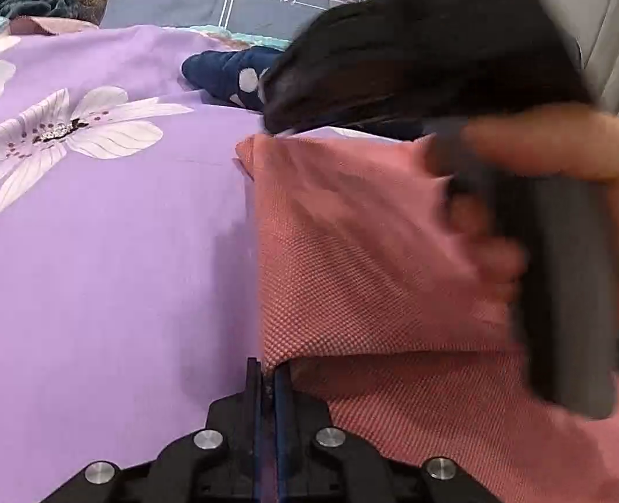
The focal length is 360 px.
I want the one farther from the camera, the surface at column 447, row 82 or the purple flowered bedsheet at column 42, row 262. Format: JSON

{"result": "purple flowered bedsheet at column 42, row 262"}

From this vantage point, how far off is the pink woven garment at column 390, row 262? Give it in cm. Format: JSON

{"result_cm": 15.7}

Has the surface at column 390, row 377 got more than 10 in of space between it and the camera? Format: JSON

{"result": false}

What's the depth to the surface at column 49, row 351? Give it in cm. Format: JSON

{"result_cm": 10.4}

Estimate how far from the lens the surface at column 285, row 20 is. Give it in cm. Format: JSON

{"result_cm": 67.8}

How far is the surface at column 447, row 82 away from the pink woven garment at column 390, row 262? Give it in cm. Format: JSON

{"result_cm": 9.2}

